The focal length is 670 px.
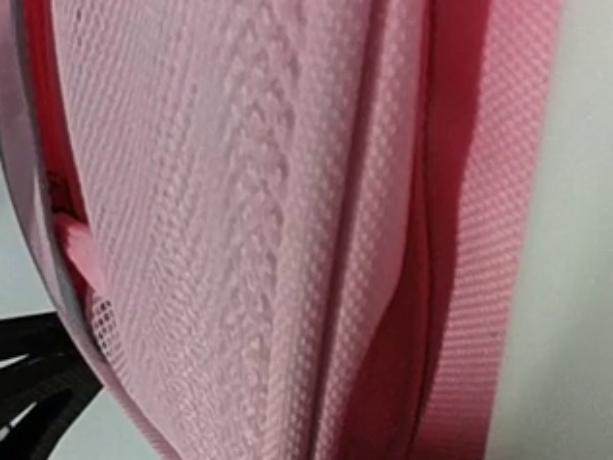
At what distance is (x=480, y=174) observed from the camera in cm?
7.8

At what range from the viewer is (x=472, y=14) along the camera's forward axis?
7.2 centimetres

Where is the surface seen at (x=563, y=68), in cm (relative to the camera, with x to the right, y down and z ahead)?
(2.9, -1.8, 6.9)

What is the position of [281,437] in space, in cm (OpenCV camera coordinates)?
(-0.3, 2.5, 7.7)

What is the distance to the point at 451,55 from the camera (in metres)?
0.074

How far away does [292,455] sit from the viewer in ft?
0.253

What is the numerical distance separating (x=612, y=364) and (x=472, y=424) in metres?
0.023

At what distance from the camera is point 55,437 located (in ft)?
0.618

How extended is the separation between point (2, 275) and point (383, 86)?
1.473ft

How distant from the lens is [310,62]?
66mm

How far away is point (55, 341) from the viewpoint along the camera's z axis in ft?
0.578

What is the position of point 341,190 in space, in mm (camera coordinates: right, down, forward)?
(4, -4, 69)

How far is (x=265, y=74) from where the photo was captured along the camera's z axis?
2.75 inches

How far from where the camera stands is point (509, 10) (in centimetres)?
7.1
